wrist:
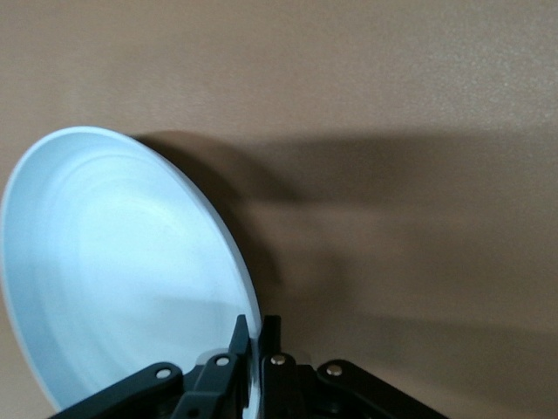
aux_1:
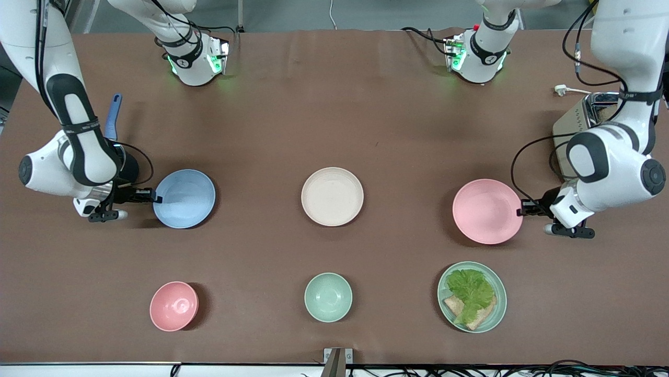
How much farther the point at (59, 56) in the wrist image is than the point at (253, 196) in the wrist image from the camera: 28 millimetres.
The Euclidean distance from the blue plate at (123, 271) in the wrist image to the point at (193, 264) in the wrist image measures 52 millimetres.
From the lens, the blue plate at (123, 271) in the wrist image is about 199 millimetres away.
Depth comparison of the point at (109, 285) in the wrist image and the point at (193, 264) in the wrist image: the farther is the point at (109, 285) in the wrist image.
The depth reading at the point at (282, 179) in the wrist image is 155 millimetres.
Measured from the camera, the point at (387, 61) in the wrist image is 127 millimetres away.
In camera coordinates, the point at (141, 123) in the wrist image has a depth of 180 millimetres.
